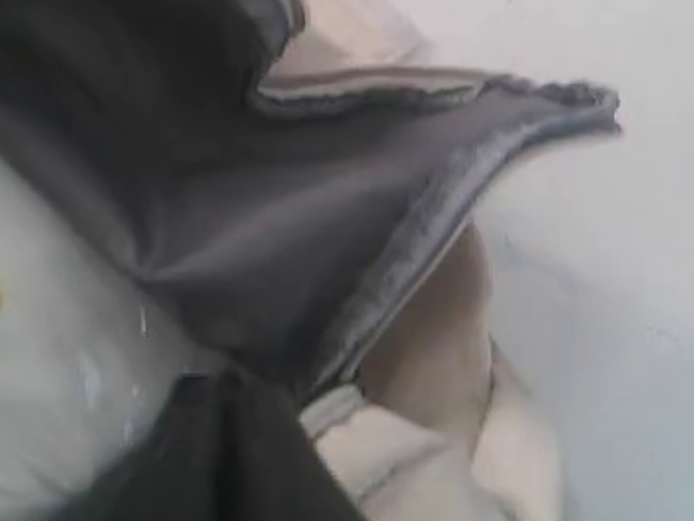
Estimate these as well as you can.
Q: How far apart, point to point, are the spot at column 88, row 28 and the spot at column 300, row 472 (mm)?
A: Estimated: 271 mm.
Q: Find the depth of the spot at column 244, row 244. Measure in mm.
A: 299 mm or so.
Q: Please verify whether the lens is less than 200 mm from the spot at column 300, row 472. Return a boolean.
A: true
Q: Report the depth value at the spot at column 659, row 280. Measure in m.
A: 0.515 m or so.
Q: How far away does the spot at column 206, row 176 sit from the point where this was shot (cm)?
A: Close to 32.4 cm.
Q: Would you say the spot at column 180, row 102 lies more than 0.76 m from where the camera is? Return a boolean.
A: false
